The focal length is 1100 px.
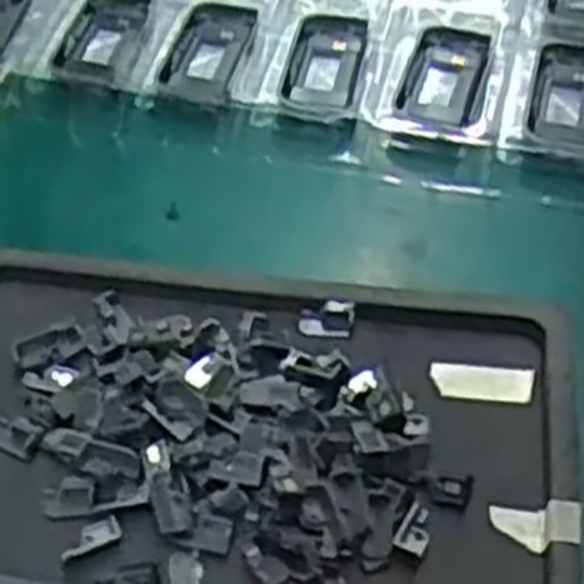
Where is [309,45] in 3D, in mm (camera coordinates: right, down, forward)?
(8, -124, 561)

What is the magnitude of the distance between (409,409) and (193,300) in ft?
0.327

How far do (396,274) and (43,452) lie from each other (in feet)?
0.586

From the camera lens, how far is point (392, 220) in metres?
0.506

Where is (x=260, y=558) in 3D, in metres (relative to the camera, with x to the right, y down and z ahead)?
(-0.011, 0.090, 0.367)

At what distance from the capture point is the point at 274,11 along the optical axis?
0.580m

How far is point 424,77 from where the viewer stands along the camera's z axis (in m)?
0.550

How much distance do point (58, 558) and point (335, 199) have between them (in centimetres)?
21.9

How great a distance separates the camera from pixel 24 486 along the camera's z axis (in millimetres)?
395

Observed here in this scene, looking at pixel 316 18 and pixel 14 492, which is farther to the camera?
pixel 316 18

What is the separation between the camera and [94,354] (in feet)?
1.393

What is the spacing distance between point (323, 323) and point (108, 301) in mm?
88

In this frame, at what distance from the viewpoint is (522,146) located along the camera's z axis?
0.520 metres

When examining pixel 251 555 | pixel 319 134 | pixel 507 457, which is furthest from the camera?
pixel 319 134

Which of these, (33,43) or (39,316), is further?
(33,43)

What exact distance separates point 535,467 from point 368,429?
6.2 centimetres

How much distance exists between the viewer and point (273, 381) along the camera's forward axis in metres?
0.416

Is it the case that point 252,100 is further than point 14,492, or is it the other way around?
point 252,100

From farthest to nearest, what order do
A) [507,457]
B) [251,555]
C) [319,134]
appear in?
[319,134]
[507,457]
[251,555]

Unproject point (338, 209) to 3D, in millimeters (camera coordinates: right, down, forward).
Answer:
(21, -38, 511)

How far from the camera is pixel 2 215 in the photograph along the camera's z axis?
1.621ft

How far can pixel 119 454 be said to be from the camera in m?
0.387

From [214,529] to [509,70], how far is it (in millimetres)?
300
